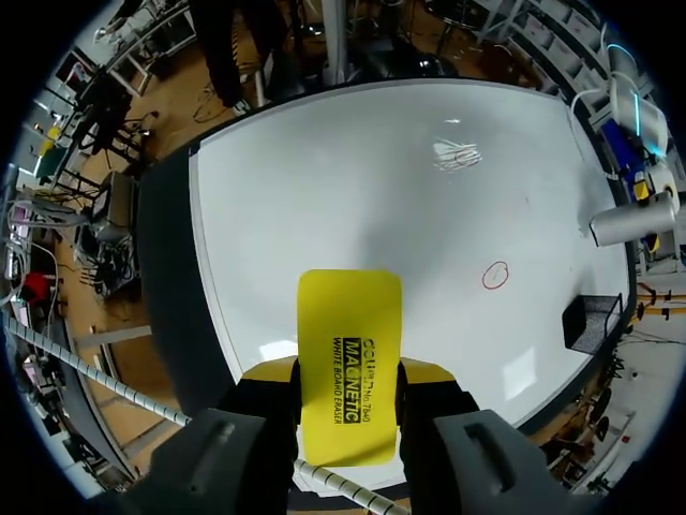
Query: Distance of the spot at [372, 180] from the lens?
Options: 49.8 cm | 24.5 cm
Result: 24.5 cm
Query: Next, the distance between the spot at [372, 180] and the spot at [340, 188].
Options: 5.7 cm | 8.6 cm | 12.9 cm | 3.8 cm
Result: 3.8 cm
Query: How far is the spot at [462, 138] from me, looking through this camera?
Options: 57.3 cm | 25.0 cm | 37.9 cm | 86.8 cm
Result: 25.0 cm
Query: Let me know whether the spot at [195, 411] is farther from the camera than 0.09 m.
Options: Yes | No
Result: Yes
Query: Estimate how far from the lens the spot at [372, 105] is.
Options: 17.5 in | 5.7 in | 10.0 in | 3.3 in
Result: 10.0 in
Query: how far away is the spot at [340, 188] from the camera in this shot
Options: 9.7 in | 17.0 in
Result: 9.7 in
